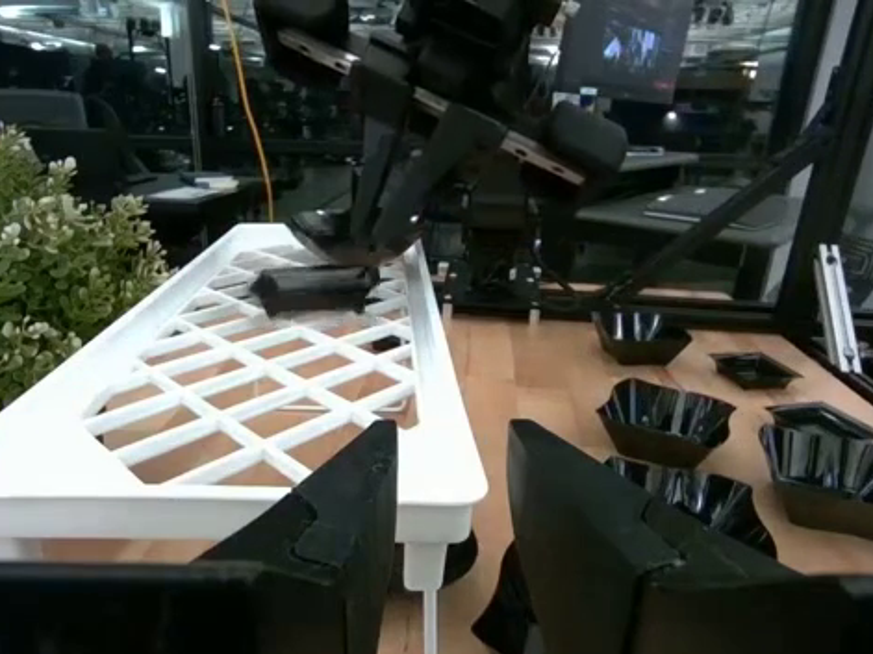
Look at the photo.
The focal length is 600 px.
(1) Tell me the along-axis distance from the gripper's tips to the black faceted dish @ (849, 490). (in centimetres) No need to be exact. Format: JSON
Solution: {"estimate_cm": 23}
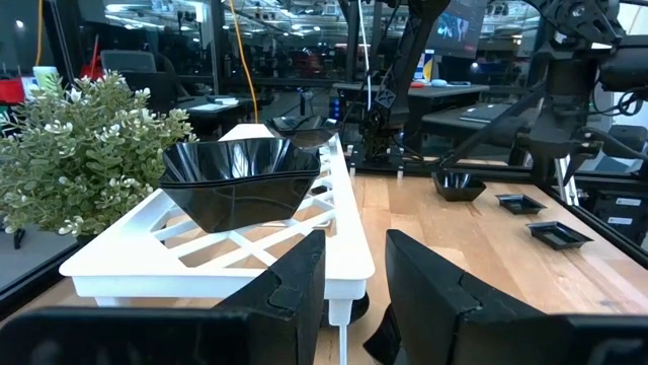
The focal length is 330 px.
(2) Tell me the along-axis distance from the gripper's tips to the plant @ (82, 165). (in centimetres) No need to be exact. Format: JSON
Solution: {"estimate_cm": 16}
